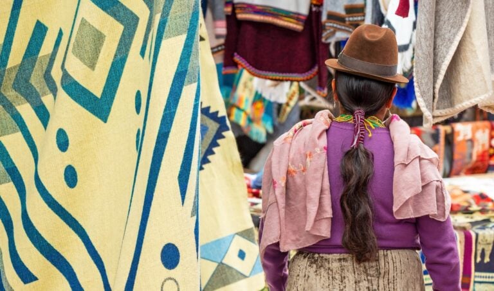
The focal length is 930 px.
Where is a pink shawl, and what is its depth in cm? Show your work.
Position in the image: (311, 184)
Endpoints: (262, 194), (437, 169)
Size in the image = √((437 - 262)² + (194 - 169)²) = 177 px
Physical size ≈ 56.4 cm
Distance = focal length · physical size / size in the image = 930 · 56.4 / 177 = 296.3 cm
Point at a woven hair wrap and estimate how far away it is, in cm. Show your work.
Position in the image: (358, 127)
Endpoints: (356, 148), (360, 109)
Size in the image = √((360 - 356)² + (148 - 109)²) = 39 px
Physical size ≈ 12.3 cm
Distance = focal length · physical size / size in the image = 930 · 12.3 / 39 = 293.3 cm
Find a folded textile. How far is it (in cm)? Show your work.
Position in the image: (277, 49)
Endpoints: (226, 43), (327, 56)
Size in the image = √((327 - 226)² + (56 - 43)²) = 102 px
Physical size ≈ 48.4 cm
Distance = focal length · physical size / size in the image = 930 · 48.4 / 102 = 441.3 cm
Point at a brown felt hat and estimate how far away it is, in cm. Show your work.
Position in the image: (370, 54)
Endpoints: (326, 60), (397, 58)
Size in the image = √((397 - 326)² + (60 - 58)²) = 71 px
Physical size ≈ 23.3 cm
Distance = focal length · physical size / size in the image = 930 · 23.3 / 71 = 305.2 cm
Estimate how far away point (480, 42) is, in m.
3.077
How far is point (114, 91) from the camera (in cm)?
230.0
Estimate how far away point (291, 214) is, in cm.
302.2
